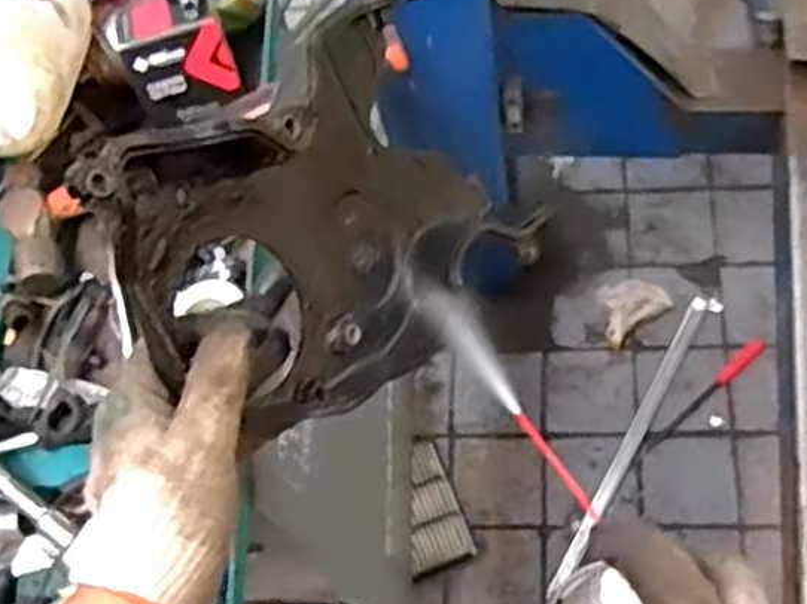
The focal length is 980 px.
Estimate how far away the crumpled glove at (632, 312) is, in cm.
166.2
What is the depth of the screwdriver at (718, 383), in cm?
161.8
